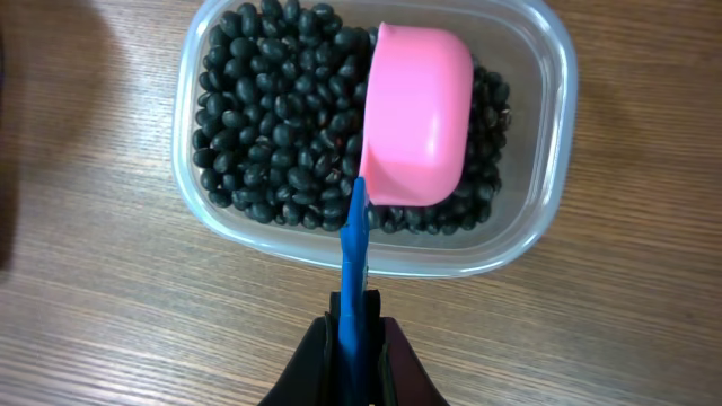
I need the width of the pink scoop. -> about 3.8 centimeters
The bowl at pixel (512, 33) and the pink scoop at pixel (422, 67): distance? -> about 4.5 centimeters
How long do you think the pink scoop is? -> about 6.7 centimeters
